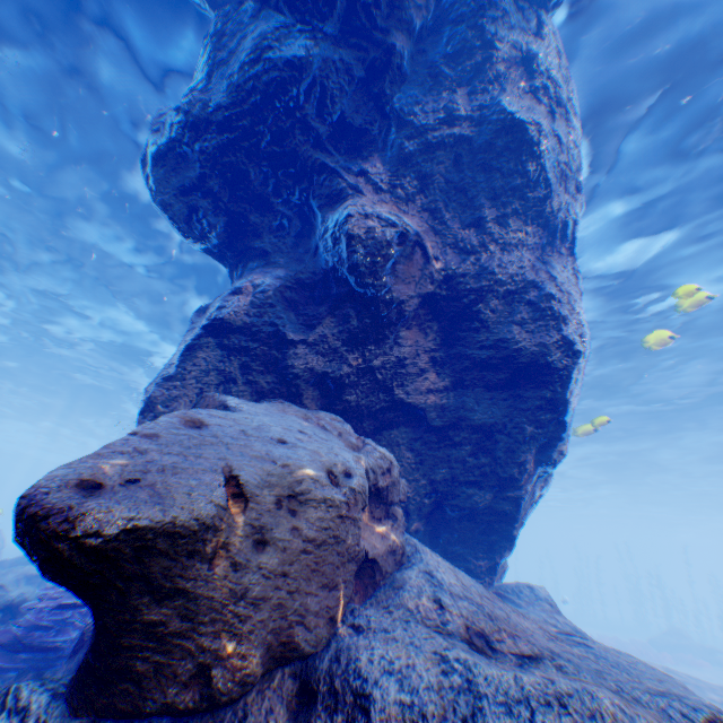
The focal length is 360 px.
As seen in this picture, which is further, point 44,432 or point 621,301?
point 44,432

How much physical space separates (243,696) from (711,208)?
1352 cm

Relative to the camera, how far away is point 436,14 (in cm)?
532

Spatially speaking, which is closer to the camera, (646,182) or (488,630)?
(488,630)

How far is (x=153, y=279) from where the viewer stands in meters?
14.4

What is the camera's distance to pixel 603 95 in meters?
7.45

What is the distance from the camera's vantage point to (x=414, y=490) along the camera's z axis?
18.6ft

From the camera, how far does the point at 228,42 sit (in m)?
4.96

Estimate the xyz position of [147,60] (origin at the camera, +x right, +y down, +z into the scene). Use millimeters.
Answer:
(-4578, -6438, 7730)

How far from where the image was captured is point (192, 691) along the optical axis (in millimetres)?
1834

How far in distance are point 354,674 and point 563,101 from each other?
7710 mm

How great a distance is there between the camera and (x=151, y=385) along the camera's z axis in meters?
4.92

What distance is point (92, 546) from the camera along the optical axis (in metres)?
1.51

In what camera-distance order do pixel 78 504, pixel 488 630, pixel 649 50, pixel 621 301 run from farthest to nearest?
pixel 621 301, pixel 649 50, pixel 488 630, pixel 78 504

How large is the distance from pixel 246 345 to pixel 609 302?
13184 mm

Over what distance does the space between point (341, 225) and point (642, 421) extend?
81.8 feet

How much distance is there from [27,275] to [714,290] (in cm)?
2568

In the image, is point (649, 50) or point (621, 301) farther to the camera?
point (621, 301)

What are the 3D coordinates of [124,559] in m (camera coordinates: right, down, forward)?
(-1.06, 0.89, 1.62)

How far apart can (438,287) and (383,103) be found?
9.02 ft

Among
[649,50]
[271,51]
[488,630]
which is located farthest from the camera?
[649,50]

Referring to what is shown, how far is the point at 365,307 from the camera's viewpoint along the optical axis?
4.95 meters

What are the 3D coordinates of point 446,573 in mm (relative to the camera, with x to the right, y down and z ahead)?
(998, 2479, 4230)
